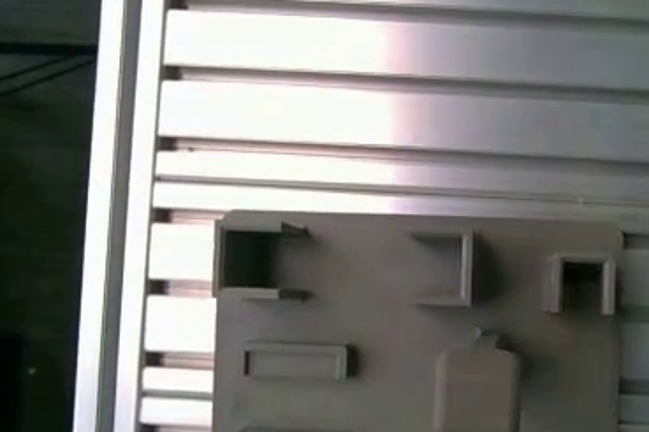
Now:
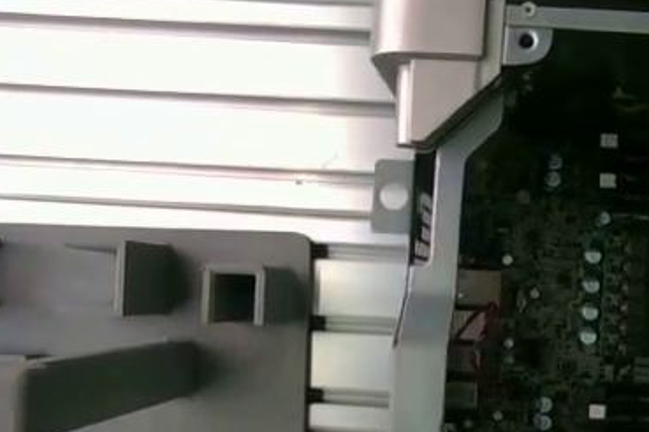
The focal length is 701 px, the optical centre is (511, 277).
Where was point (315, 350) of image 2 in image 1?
[627, 341]
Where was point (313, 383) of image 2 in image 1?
[625, 374]
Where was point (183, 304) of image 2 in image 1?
[501, 296]
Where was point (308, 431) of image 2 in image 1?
[620, 421]
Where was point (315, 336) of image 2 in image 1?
[626, 327]
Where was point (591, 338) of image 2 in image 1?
out of view
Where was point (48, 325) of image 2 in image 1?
[359, 316]
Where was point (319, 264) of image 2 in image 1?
[630, 254]
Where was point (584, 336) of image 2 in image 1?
out of view
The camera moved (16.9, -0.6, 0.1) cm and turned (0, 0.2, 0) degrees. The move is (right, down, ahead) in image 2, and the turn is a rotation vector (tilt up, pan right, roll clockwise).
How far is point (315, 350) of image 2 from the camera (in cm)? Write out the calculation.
Same point in image 1: (627, 341)
Lens distortion: small
Corrected for the turn = (627, 341) rotated by (0, -0.2, 0) degrees = (624, 341)
Parallax in x = 624 - 315 = 309 px
Pixels from centre = 624 - 511 = 113 px
Depth = (focal length * move right - pixels from centre * move ahead) / parallax = (701 * 16.9 - 113 * 0.1) / 309 = (11846.9 - 11.3) / 309 = 11835.6 / 309 = 38.3 cm
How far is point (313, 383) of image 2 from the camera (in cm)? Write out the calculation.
Same point in image 1: (625, 374)
Lens distortion: small
Corrected for the turn = (625, 374) rotated by (0, -0.2, 0) degrees = (622, 374)
Parallax in x = 622 - 313 = 309 px
Pixels from centre = 622 - 511 = 111 px
Depth = (focal length * move right - pixels from centre * move ahead) / parallax = (701 * 16.9 - 111 * 0.1) / 309 = (11846.9 - 11.1) / 309 = 11835.8 / 309 = 38.3 cm
